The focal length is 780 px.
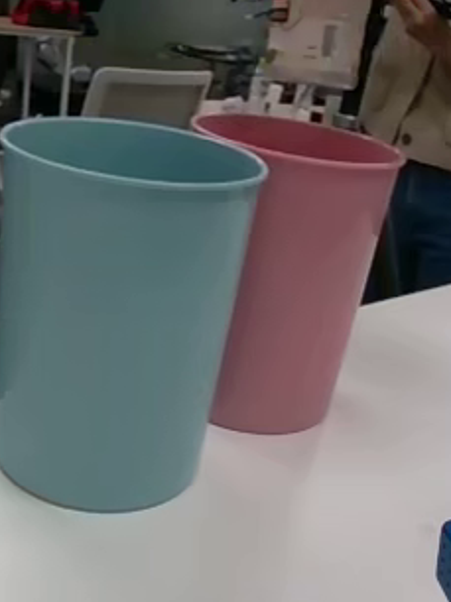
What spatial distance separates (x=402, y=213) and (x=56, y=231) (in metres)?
1.227

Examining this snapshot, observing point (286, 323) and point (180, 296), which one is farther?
point (286, 323)

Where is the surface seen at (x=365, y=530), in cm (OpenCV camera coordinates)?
(8.7, 14.4, 48.9)

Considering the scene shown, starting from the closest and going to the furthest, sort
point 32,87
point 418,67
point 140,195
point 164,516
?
point 140,195
point 164,516
point 418,67
point 32,87

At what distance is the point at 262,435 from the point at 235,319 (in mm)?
95

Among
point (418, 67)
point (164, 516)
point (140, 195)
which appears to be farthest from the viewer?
point (418, 67)

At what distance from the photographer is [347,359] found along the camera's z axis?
29.02 inches

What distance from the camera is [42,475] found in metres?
0.440

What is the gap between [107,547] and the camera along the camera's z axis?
1.387 ft

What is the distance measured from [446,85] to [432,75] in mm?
33

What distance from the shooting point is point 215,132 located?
56.9cm

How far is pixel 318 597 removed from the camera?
1.388 feet

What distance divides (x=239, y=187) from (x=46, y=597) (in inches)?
8.97

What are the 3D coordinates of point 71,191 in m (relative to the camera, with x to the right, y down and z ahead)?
(-0.073, -0.051, 0.362)

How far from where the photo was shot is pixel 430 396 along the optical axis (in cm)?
69.6

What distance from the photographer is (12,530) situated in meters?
0.420

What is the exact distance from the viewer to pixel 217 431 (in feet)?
1.854

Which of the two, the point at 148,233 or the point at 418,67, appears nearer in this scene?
the point at 148,233

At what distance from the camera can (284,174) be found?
0.483 m

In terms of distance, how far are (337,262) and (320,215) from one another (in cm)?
4.0

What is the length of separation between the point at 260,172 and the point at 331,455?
23.4 centimetres

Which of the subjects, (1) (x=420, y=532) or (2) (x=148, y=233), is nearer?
(2) (x=148, y=233)

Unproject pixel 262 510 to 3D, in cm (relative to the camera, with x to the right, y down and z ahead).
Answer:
(2.3, 13.2, 48.7)
